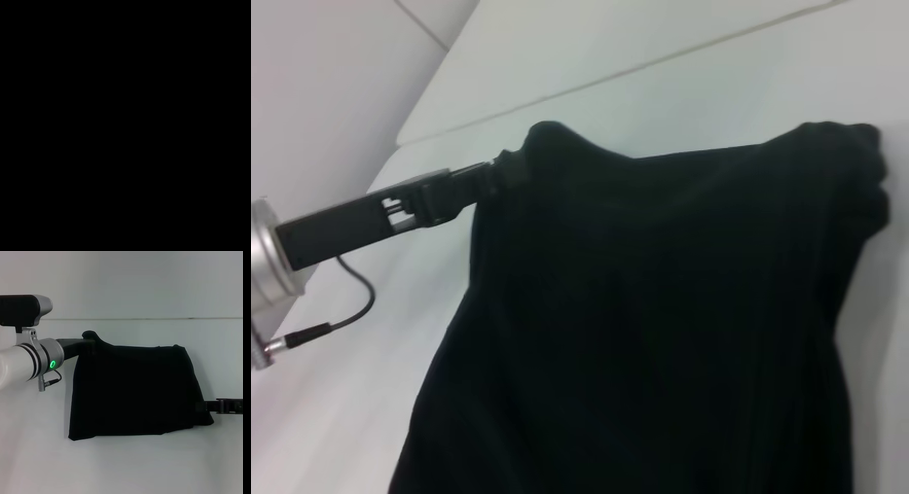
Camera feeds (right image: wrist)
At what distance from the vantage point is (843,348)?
0.240 metres

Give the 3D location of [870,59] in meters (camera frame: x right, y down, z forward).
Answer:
(0.143, -0.095, 0.316)

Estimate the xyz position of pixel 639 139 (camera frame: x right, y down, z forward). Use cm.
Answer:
(3.6, -7.4, 41.8)

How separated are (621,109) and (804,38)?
0.139 metres

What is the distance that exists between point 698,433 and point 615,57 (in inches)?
13.63

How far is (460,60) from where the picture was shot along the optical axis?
0.801 m

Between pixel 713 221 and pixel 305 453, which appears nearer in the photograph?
pixel 713 221

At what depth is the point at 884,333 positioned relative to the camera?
0.233m

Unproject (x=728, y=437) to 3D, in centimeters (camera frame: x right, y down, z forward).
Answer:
(5.5, 7.2, 24.1)

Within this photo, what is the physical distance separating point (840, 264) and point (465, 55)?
2.145 ft

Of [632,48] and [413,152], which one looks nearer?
[632,48]

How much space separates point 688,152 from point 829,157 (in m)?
0.101

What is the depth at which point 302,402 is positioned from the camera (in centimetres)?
54.7

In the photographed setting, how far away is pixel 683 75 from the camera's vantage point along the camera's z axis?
1.399ft

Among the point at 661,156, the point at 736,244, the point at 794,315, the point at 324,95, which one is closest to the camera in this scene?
the point at 794,315

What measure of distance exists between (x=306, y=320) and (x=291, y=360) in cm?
4.9

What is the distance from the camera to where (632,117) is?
43.9 cm

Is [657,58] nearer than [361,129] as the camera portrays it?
Yes

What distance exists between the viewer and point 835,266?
256mm

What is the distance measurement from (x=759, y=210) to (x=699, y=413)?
3.76 inches

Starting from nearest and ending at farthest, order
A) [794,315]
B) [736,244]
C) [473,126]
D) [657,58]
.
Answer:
[794,315] < [736,244] < [657,58] < [473,126]

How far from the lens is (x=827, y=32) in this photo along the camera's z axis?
35.0 cm

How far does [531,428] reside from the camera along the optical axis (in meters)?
0.304
